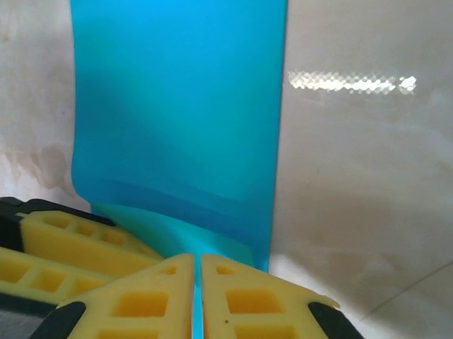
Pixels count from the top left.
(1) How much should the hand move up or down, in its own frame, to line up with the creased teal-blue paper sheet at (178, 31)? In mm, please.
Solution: Up 62 mm.
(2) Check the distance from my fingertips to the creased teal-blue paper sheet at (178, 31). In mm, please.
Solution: 74 mm.
